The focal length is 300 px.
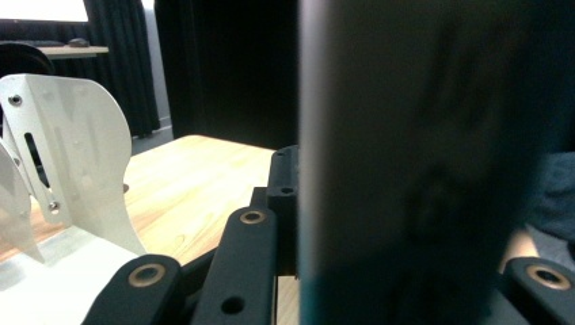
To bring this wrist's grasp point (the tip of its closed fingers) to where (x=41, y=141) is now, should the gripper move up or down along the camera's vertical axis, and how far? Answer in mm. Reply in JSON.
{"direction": "up", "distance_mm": 29}

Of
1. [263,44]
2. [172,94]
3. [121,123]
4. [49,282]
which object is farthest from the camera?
[172,94]

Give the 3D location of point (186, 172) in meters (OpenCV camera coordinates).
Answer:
(-0.163, 0.016, 0.476)

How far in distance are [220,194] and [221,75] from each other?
1.028m

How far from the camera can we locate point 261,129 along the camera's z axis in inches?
50.35

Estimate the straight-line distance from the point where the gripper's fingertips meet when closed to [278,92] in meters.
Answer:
1.098

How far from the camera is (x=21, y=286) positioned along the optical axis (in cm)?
26.0

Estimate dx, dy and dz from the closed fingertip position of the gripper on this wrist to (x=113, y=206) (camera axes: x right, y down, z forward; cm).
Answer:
(-17.9, 3.5, 17.1)

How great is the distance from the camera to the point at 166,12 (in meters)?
1.242

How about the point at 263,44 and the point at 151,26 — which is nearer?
the point at 263,44

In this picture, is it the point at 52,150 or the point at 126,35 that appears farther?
the point at 126,35

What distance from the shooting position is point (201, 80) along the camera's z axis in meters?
1.291

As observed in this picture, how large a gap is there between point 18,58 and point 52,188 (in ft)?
3.058

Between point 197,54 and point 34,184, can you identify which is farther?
point 197,54

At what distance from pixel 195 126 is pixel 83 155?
1186 mm

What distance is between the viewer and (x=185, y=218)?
0.359 metres

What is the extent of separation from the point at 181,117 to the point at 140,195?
1.074 meters

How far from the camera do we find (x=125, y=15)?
189.3 centimetres

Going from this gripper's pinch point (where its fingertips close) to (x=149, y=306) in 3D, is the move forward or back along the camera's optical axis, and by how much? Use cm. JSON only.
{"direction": "back", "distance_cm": 5.9}

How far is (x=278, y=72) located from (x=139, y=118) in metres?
1.442

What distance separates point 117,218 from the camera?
0.289 m

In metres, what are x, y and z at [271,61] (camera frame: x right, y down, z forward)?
(-0.061, -0.397, 1.151)

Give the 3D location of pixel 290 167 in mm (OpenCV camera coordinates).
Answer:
(1, 2, 107)

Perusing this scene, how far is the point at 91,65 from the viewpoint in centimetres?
176.9

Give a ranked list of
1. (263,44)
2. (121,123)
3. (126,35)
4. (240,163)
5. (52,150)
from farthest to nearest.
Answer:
1. (126,35)
2. (263,44)
3. (240,163)
4. (52,150)
5. (121,123)

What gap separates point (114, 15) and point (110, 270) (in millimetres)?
2068

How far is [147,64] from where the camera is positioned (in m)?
2.107
